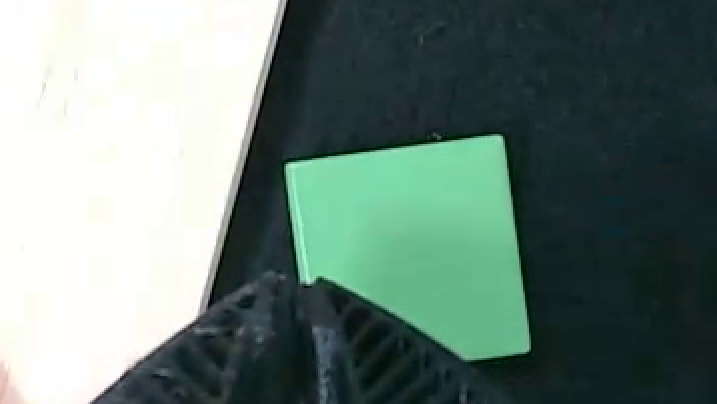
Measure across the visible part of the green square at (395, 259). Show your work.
Actual span ~ 3.7 cm
Endpoints: (295, 273), (517, 243)
Span in pixels = sqrt((517 - 295)**2 + (273 - 243)**2) = 224 px
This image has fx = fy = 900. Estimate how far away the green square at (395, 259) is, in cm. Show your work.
Distance from the camera = focal length * actual span / span in pixels = 900 * 3.7 / 224 = 14.9 cm
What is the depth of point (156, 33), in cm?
15.3
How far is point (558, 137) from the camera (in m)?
0.158
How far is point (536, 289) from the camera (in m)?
0.158
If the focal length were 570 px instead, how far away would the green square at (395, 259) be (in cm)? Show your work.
Distance from the camera = focal length * actual span / span in pixels = 570 * 3.7 / 224 = 9.4 cm
